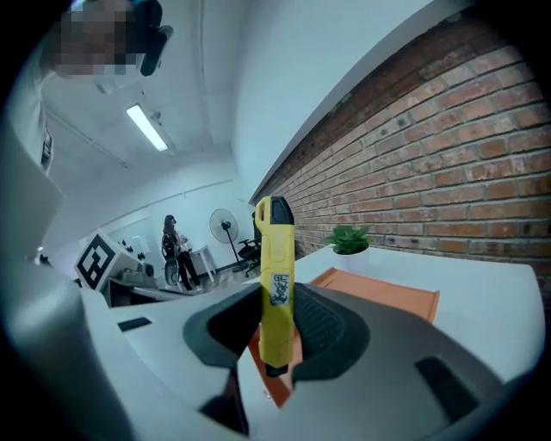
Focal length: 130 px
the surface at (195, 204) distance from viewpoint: 9 ft.
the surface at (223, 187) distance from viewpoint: 10 ft.
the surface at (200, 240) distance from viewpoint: 9 ft.
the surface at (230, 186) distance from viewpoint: 10 ft.
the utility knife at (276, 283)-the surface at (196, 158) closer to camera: The utility knife at (276, 283).
